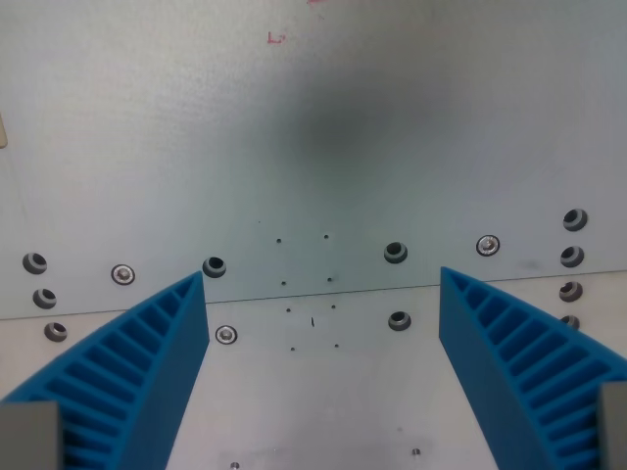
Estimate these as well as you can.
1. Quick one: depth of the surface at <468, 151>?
43.0 cm.
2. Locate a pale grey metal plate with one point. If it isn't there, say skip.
<324, 128>
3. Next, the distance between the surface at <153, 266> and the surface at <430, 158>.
22.7 cm.
